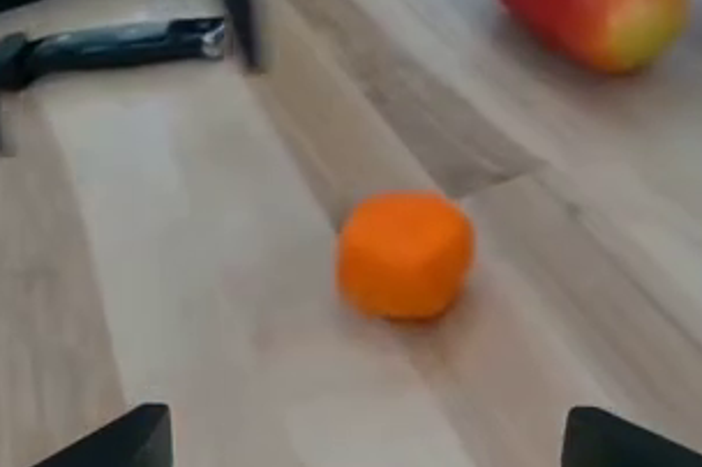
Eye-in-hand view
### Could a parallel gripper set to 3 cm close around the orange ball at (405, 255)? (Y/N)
N

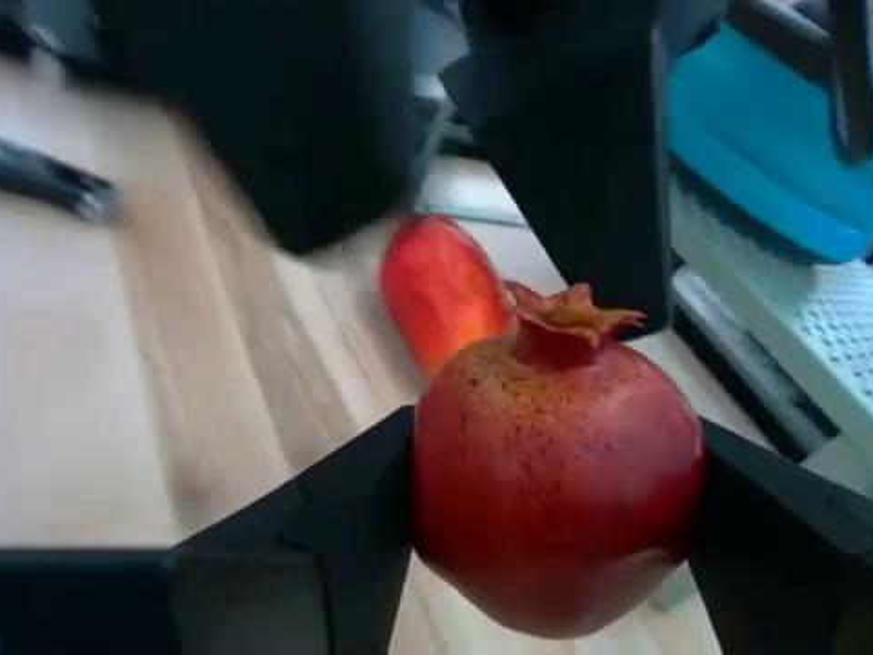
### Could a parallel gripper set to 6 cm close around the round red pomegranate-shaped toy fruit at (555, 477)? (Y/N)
Y

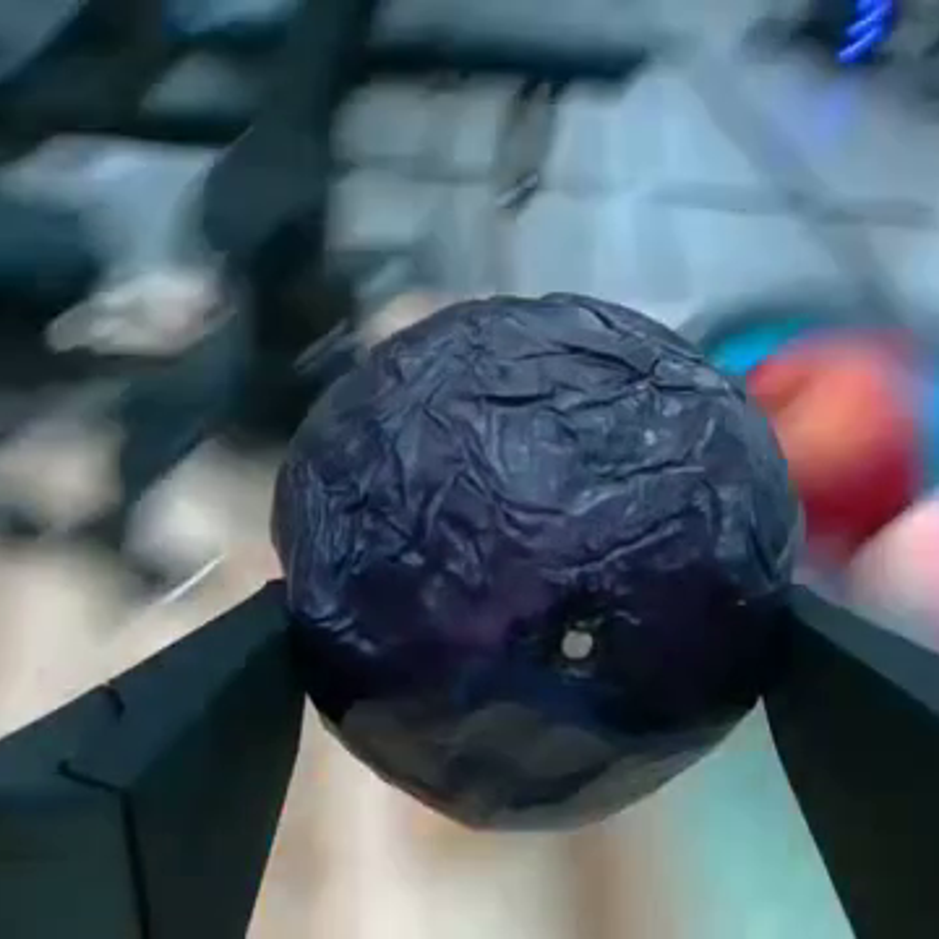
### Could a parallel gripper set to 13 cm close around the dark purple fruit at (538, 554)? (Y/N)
Y

